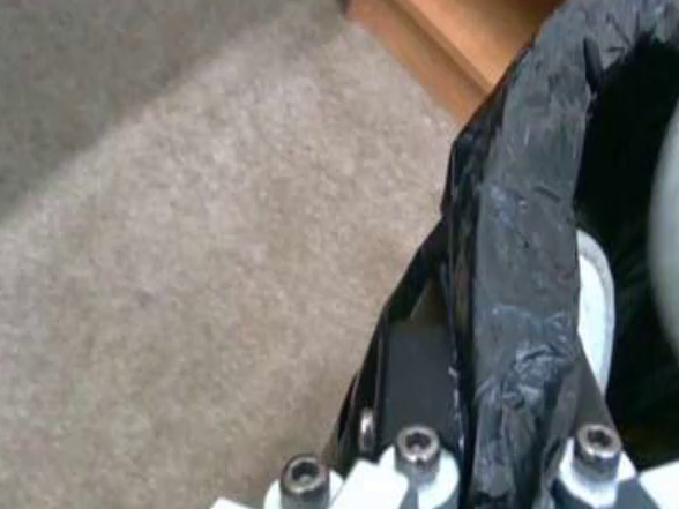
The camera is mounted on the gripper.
Is the surface at <492, 376> nearer the camera than the surface at <604, 24>, or is it the reverse?
1: the surface at <492, 376>
2: the surface at <604, 24>
1: the surface at <492, 376>
From where this photo was taken, how far away is the surface at <517, 234>?
1: 18.7 cm
2: 11.2 cm
2: 11.2 cm
Distance, the surface at <73, 114> to the surface at <475, 85>?
1: 76.5 cm
2: 24.1 cm
3: 136.4 cm
4: 42.9 cm
4: 42.9 cm
